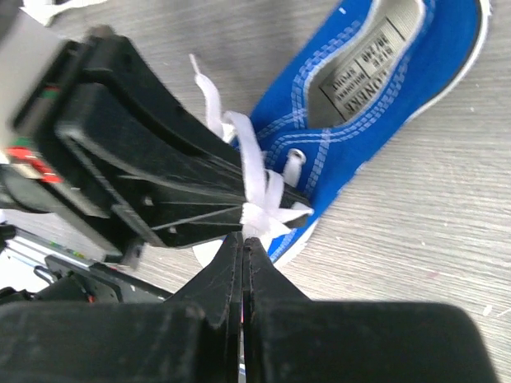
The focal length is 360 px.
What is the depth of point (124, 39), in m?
0.142
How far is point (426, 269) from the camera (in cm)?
22.7
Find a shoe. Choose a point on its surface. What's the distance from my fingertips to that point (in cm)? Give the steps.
Where the fingertips would meet: pixel (243, 239), depth ~ 14.9 cm
Shoe: pixel (402, 78), depth ~ 13.0 cm
Ahead = object depth - fingertip depth = 13.0 - 14.9 = -1.9 cm
Right of the fingertips ~ 5.9 cm
Down from the fingertips ~ -6.1 cm
Straight-line distance = sqrt(ahead**2 + right**2 + down**2) = sqrt((-1.9)**2 + 5.9**2 + (-6.1)**2) = 8.7 cm
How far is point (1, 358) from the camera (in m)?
0.031
